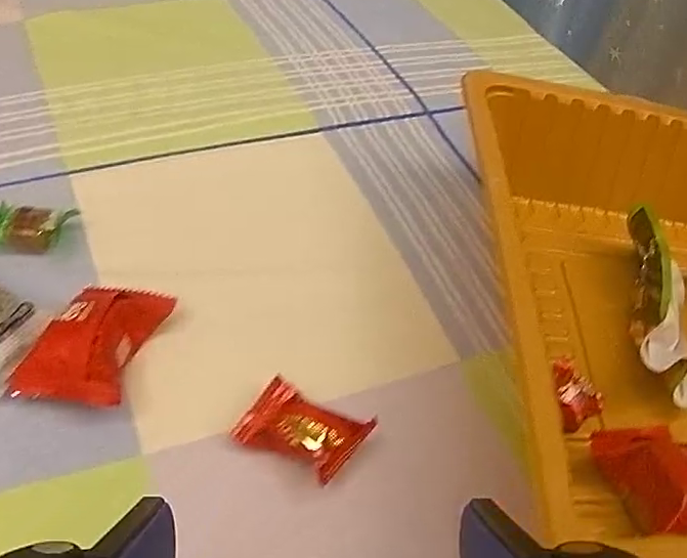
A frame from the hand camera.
Does point column 525, row 227 lie beyond 20 centimetres of the camera?

yep

Determine the distance from point column 205, row 85 to point column 367, row 401. [centimeters] Reply in plain English.

I'd say 23.6 centimetres.

how about point column 625, row 238, is it farther than 100 centimetres from the camera

nope

Do you think point column 473, row 174 or point column 367, row 401 is closer to the camera? Reply in plain English.

Point column 367, row 401 is nearer.

When you look at this picture and think about how far things are from the camera, which would you say is nearer, point column 205, row 85 or point column 105, row 317? Reply in plain English.

It's point column 105, row 317.

point column 340, row 522 further than 10 centimetres from cam

yep

Please give distance of point column 105, row 317 from point column 525, row 227. [centimeters] Reply in plain English.

The distance is about 23.0 centimetres.

Please estimate how far point column 473, row 174 lies from point column 625, row 238. [centimeters] Reply in plain English.

Estimated: 9.6 centimetres.

